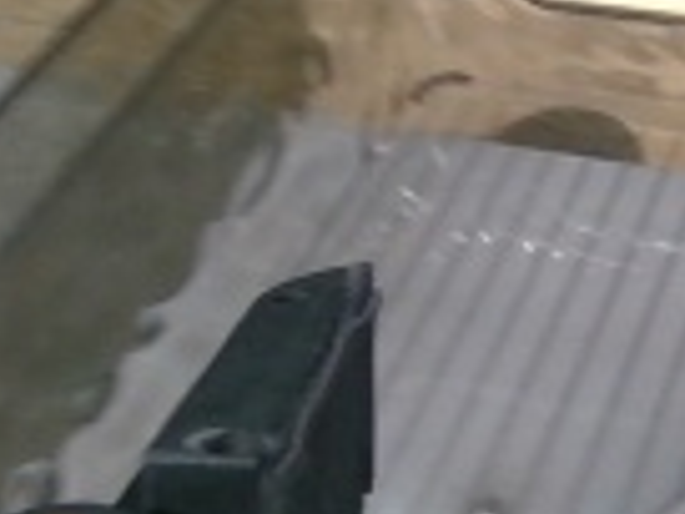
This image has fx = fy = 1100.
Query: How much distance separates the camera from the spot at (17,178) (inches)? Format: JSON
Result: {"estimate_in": 9}
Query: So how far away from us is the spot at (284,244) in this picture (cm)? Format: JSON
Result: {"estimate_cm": 28}
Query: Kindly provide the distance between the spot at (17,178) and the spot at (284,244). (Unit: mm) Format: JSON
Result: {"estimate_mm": 68}
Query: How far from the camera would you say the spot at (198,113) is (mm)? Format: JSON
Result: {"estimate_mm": 244}
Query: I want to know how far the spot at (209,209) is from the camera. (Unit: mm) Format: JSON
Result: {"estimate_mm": 254}
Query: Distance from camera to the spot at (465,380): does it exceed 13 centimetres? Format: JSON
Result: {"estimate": true}
